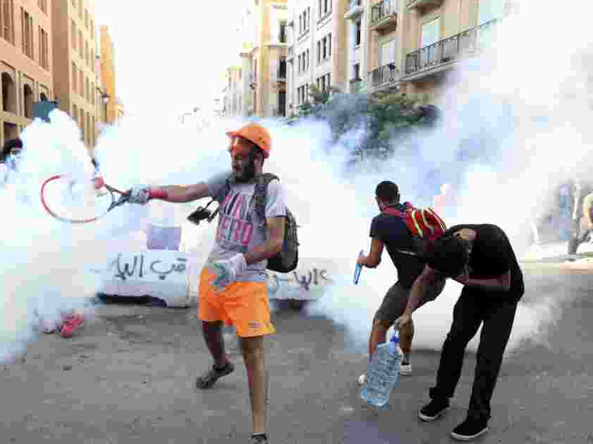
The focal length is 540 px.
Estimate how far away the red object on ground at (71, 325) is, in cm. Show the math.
Edges: (79, 314), (61, 337)
Actual size ≈ 27.5 cm
Size in the image = √((79 − 61)² + (337 − 314)²) = 29 px
Distance from the camera = focal length × actual size / size in the image = 540 × 27.5 / 29 = 512.1 cm
